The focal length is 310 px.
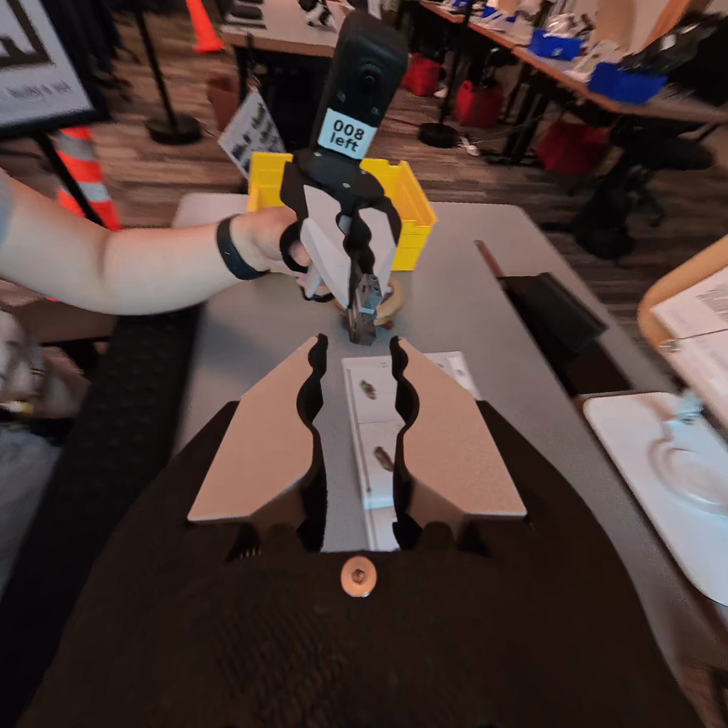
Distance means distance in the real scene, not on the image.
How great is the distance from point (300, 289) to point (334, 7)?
2364mm

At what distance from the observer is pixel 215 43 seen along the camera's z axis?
3642 millimetres

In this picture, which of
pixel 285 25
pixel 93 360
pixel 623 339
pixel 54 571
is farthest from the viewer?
pixel 285 25

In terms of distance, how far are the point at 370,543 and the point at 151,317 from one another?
1.257ft

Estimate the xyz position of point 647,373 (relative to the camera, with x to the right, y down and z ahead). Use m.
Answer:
(0.434, 0.014, 0.467)

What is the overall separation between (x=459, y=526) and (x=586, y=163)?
3.785 metres

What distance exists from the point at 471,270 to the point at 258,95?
52.80 inches

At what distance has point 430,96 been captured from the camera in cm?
376.4

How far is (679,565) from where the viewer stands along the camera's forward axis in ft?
1.026

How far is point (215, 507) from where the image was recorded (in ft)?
0.212

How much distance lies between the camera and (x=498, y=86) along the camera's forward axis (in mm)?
3076

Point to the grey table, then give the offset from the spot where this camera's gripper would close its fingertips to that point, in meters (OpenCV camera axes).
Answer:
(473, 299), offset (0.189, -0.097, 0.372)

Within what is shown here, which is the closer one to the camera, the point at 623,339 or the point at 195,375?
the point at 195,375

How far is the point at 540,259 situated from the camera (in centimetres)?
62.3

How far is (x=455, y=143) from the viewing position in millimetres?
2897

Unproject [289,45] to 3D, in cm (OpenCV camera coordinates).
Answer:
(-28.8, -123.2, 118.2)

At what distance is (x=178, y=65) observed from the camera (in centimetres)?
333.5

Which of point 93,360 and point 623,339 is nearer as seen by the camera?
point 623,339

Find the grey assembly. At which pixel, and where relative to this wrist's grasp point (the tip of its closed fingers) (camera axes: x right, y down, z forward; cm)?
(366, 311), offset (0.3, -1.5, 0.8)
